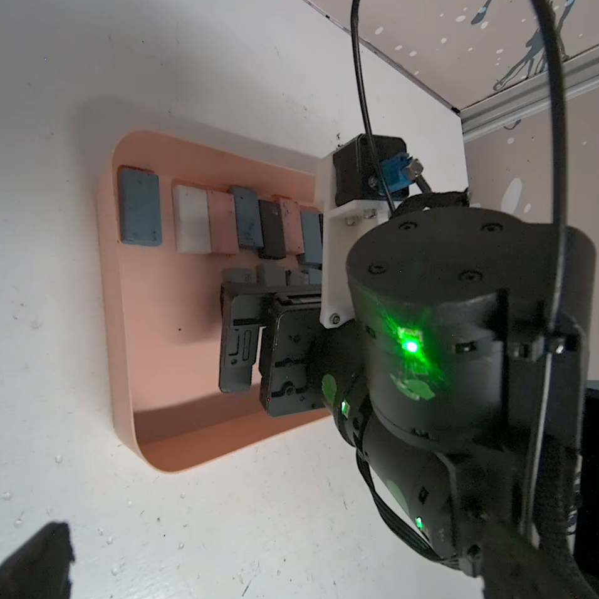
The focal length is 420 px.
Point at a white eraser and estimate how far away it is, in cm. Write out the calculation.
Position in the image: (190, 198)
Edges: (189, 186), (194, 253)
Size in the image = sqrt((194 - 189)**2 + (253 - 186)**2) = 67 px
Physical size ~ 4.5 cm
Distance from the camera = focal length * physical size / size in the image = 420 * 4.5 / 67 = 28.2 cm
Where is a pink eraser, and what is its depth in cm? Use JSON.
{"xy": [290, 211], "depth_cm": 36.9}
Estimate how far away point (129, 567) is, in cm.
25.0
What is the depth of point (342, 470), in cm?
39.2
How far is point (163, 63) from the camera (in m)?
0.311
